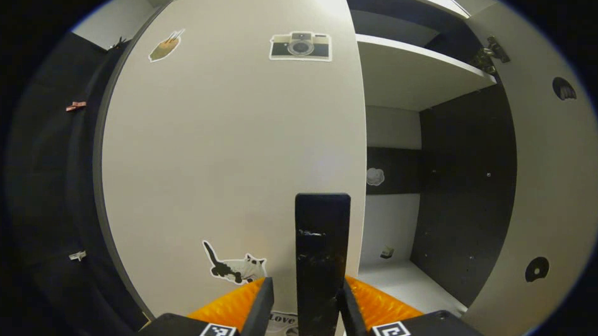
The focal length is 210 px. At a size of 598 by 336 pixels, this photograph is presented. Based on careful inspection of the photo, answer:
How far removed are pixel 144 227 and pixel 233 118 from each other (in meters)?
0.138

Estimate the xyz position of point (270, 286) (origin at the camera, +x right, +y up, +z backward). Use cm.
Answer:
(-2.1, -9.6, -12.1)

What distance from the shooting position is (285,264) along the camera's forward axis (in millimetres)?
136

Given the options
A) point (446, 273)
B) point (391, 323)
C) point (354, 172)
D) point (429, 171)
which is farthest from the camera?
point (429, 171)

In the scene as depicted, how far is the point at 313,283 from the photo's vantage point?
4.06 inches

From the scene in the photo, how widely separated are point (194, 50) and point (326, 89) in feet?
0.429

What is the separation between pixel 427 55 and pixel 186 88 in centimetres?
26.5

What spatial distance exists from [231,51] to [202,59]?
2.7cm

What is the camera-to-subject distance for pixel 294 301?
0.450ft

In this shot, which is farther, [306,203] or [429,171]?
[429,171]

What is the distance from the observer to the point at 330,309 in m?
0.102

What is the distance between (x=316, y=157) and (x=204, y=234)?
0.357 ft

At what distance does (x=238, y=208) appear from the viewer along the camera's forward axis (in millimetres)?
136

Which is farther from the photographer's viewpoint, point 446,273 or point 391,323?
point 446,273

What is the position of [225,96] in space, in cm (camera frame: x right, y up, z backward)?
(-5.5, 6.2, -13.7)

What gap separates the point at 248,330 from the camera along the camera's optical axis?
61 millimetres

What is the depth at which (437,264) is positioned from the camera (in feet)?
1.036

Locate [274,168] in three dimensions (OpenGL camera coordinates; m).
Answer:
(-0.017, 0.000, -0.136)

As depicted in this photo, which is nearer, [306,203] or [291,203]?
[306,203]

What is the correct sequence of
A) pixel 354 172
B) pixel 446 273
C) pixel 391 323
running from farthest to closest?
pixel 446 273 → pixel 354 172 → pixel 391 323

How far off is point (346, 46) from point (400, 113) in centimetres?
37.9

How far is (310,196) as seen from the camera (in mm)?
103

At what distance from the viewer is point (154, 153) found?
13.7 centimetres
